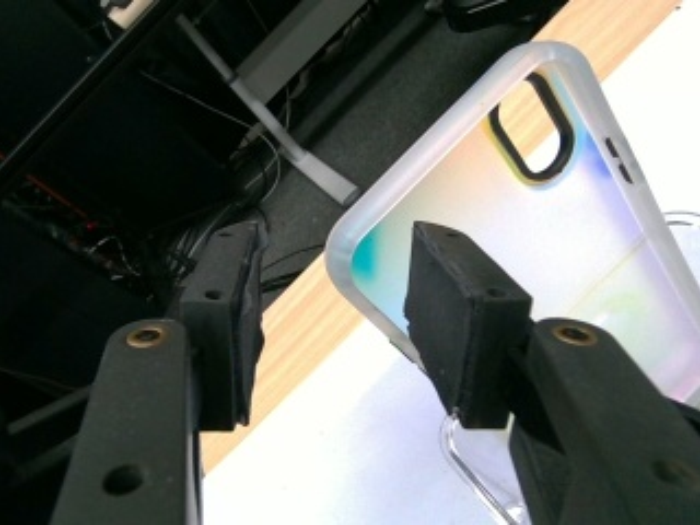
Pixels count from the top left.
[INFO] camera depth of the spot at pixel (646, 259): 14.6 centimeters
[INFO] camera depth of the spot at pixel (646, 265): 14.8 centimeters
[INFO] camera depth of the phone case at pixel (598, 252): 14.2 centimeters
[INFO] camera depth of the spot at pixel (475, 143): 11.8 centimeters
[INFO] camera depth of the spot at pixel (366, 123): 156.5 centimeters
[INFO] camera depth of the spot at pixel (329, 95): 180.7 centimeters
